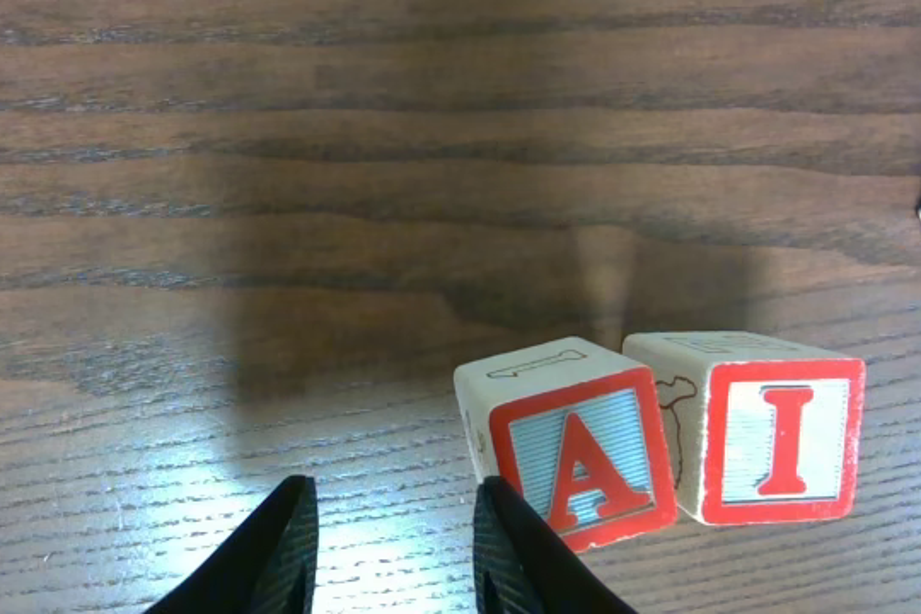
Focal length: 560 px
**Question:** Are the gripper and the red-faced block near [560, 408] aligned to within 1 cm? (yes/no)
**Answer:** no

